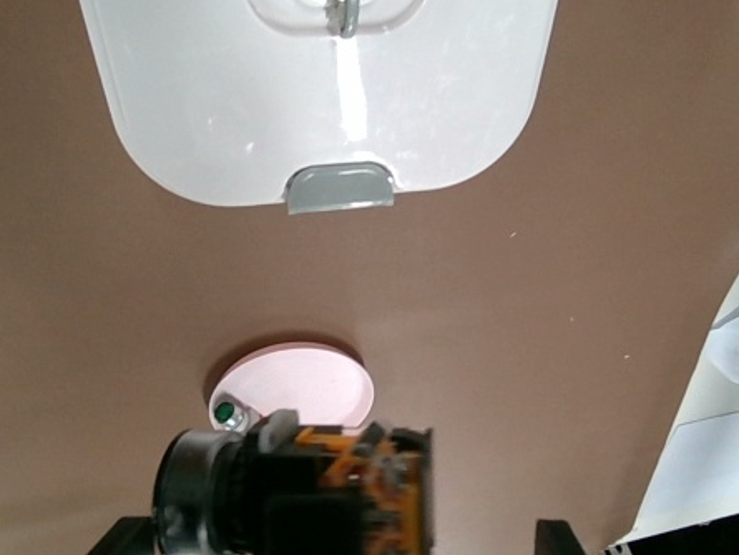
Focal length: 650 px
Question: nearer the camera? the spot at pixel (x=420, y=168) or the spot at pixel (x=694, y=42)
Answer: The spot at pixel (x=420, y=168).

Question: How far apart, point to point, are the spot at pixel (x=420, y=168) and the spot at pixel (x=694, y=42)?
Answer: 317mm.

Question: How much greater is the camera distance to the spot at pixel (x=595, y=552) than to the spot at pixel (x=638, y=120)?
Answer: 642mm.

